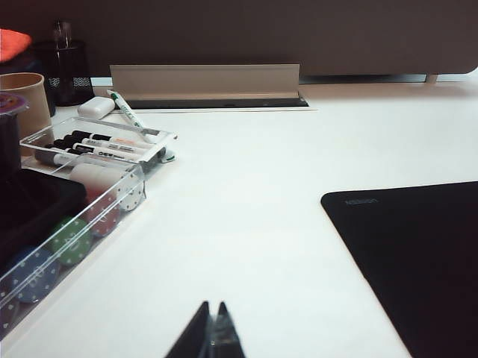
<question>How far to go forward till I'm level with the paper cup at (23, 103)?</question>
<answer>228 millimeters</answer>
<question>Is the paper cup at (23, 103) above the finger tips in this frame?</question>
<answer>yes</answer>
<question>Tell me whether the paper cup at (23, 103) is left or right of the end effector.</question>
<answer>left</answer>
